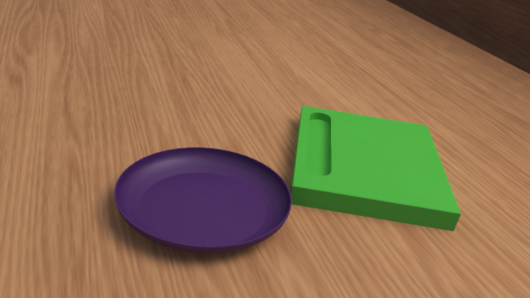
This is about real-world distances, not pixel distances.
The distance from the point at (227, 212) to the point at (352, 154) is 5.7in.
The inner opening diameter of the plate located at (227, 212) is 5.3in.
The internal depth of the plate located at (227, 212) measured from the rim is 0.6in.
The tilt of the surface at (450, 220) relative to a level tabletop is 90°.
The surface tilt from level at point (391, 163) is 0°.
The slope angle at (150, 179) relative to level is 22°.
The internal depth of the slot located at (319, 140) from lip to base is 0.3in.
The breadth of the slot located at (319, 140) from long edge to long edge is 0.9in.
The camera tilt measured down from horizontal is 28°.
